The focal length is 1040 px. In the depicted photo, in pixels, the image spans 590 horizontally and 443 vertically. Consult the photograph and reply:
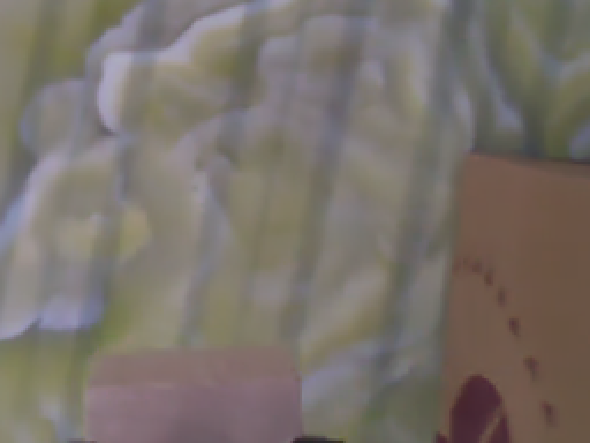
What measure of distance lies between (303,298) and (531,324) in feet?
0.366

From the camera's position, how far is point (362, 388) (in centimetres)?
41.8

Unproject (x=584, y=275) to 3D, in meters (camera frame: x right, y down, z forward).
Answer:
(0.077, 0.014, 0.288)

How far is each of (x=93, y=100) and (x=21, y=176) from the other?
1.59 inches

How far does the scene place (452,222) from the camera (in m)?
0.418

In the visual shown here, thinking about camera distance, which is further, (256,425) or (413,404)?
(413,404)

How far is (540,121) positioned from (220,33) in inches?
5.18

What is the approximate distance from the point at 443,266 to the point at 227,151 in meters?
0.097

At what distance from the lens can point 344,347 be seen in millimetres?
416

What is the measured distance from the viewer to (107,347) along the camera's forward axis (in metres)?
0.404

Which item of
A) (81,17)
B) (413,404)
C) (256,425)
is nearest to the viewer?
(256,425)

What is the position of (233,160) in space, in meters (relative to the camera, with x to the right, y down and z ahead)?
(-0.024, -0.024, 0.406)

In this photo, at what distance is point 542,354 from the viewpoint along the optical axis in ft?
1.036

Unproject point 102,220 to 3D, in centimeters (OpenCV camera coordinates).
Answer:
(-7.5, 0.0, 40.1)

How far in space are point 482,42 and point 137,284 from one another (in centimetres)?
16.6

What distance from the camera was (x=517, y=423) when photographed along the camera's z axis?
1.100ft

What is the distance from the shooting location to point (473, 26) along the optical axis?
41.4 cm

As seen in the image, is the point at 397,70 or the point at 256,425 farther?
the point at 397,70

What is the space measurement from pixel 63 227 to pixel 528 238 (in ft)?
0.578

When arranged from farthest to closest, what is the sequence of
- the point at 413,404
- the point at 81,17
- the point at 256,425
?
the point at 413,404 → the point at 81,17 → the point at 256,425

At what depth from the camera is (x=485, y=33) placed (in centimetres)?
41.4

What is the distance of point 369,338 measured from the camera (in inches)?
16.42
